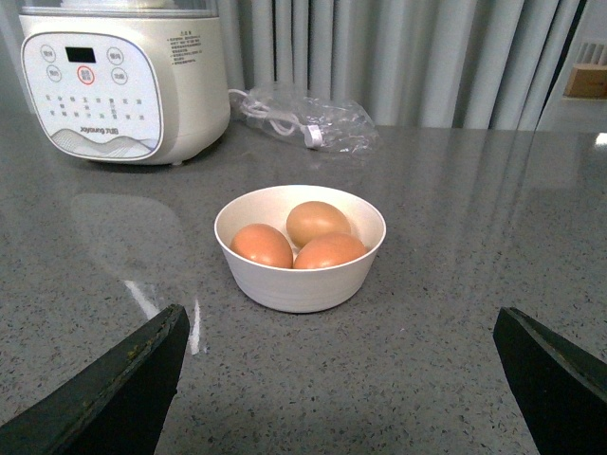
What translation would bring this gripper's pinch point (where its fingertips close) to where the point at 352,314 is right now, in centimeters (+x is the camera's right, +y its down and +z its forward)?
(2.5, 3.3, 15.4)

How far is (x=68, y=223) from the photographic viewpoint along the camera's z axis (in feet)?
1.166

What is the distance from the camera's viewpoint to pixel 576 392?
7.3cm

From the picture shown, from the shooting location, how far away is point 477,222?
0.373 m

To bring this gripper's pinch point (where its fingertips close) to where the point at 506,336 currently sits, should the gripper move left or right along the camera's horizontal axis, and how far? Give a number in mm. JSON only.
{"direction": "right", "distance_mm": 44}

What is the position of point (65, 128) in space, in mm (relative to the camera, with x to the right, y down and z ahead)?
(-270, -118, 424)

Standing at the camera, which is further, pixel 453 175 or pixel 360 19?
pixel 360 19

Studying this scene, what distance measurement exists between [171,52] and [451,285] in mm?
361

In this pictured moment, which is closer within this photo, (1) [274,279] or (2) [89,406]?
(2) [89,406]

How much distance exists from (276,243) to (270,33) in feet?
1.590

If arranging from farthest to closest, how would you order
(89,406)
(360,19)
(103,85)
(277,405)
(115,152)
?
1. (360,19)
2. (115,152)
3. (103,85)
4. (277,405)
5. (89,406)

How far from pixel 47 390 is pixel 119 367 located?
171 mm

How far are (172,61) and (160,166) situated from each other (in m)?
0.137

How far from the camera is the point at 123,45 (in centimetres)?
37.1

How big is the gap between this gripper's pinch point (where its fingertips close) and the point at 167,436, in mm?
131

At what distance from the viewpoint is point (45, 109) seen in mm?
415

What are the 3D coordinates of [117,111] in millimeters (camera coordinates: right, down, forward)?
(-203, -132, 407)

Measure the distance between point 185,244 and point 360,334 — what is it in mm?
173

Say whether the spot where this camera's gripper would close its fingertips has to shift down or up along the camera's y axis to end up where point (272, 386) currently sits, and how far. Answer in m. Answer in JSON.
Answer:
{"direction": "down", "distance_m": 0.061}

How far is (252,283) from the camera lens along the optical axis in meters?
0.242

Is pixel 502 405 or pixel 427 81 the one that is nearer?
pixel 502 405

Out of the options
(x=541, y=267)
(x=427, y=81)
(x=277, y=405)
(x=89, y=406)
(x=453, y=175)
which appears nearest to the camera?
(x=89, y=406)

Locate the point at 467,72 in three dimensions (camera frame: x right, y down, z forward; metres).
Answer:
(0.289, -0.284, 0.664)

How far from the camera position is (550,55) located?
616 mm

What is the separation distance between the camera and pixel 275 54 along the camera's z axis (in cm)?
63.3

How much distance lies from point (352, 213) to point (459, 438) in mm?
170

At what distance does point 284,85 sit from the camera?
64.1 centimetres
